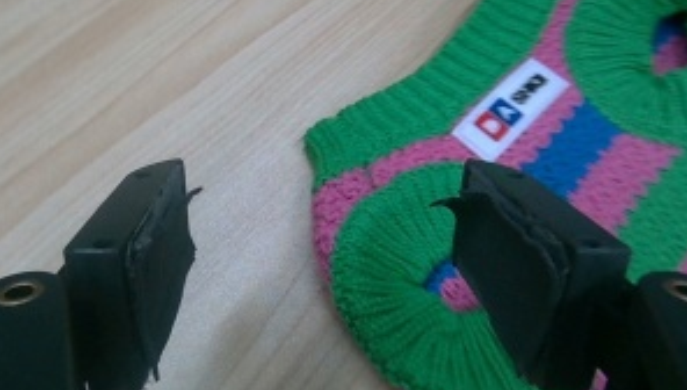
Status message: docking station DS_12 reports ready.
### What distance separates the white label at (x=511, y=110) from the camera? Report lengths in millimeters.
Approximately 152mm.

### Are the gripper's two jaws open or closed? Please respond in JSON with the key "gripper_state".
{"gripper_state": "open"}

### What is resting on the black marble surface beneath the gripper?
The surface is light wood, not black marble; a knitted garment rests on it.

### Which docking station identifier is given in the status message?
The status message gives the docking station identifier as DS_12.

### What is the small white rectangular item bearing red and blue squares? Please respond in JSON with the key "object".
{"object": "label"}

